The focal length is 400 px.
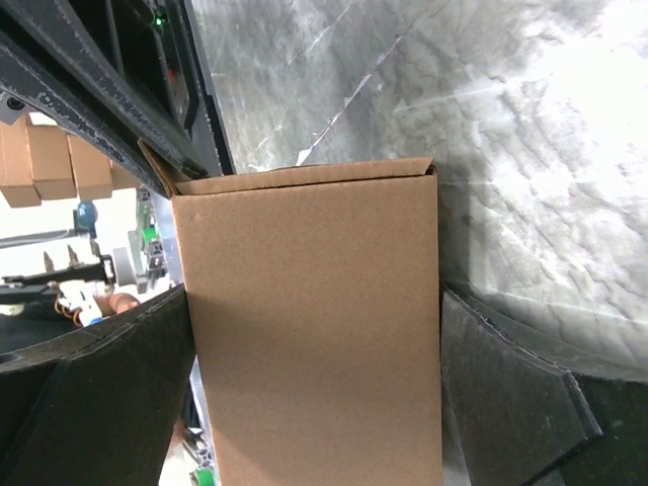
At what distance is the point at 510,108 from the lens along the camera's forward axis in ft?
0.375

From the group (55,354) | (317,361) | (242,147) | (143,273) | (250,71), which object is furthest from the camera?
(143,273)

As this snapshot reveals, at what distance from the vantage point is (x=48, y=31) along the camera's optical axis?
0.107 metres

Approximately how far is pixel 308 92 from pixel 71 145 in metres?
0.714

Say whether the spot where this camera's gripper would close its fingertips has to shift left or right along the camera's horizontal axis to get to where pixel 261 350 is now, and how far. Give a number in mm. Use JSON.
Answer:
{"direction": "left", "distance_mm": 18}

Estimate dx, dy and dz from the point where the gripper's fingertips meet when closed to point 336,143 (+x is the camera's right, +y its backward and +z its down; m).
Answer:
(0.008, -0.046, -0.066)

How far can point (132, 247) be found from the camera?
1005 mm

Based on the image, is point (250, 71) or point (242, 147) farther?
point (242, 147)

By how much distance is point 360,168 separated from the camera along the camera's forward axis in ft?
0.400

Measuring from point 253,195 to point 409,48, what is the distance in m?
0.080

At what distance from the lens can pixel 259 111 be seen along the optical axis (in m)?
0.271

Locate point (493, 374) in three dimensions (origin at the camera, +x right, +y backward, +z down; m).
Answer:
(0.039, -0.095, 0.032)

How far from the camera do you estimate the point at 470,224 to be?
134 mm

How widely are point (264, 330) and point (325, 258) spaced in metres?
0.032

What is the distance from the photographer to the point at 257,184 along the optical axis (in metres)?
0.123

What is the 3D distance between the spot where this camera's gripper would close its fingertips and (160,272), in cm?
90.2

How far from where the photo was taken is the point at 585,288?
4.11 inches

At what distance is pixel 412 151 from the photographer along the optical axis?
5.97 inches

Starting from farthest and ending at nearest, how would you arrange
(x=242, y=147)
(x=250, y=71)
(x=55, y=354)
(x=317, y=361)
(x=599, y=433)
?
(x=242, y=147) → (x=250, y=71) → (x=317, y=361) → (x=55, y=354) → (x=599, y=433)

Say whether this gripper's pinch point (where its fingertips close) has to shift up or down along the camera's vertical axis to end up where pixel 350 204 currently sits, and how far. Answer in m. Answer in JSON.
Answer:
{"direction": "up", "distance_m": 0.030}

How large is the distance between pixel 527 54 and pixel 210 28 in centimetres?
30.3

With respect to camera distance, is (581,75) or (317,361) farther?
(317,361)

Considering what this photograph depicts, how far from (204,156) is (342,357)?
33.2cm

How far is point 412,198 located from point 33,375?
0.324 feet

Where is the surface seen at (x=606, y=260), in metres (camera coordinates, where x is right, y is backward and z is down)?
(0.069, -0.099, 0.005)

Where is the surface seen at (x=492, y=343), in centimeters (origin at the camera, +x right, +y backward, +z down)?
(3.9, -9.5, 2.5)

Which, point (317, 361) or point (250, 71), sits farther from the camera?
point (250, 71)
